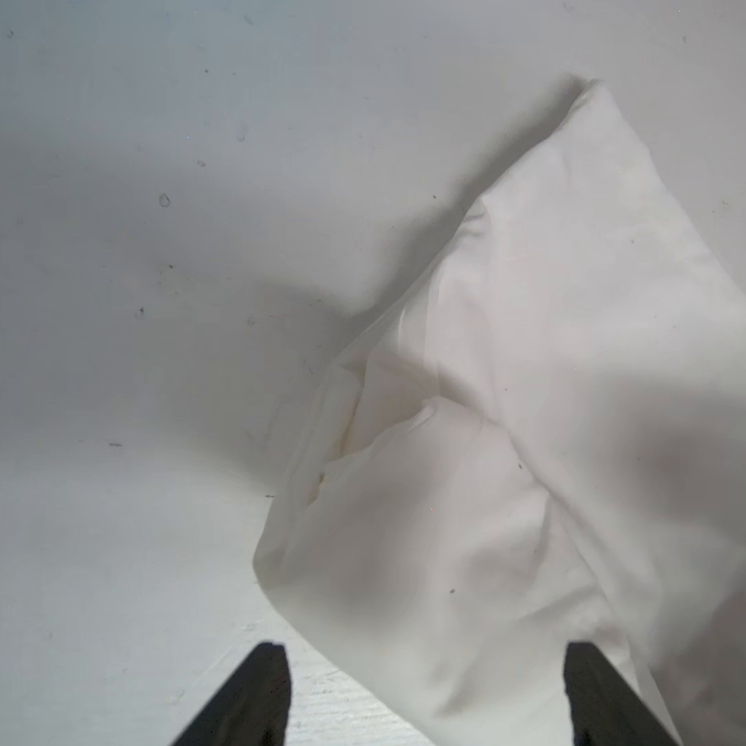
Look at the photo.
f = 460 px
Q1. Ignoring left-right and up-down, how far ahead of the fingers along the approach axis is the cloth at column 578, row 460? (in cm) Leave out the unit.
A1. 14.9

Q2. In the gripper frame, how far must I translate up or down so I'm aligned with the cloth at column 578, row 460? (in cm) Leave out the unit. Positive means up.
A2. -5.2

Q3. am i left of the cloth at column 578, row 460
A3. Yes

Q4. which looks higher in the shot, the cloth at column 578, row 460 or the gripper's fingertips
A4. The cloth at column 578, row 460

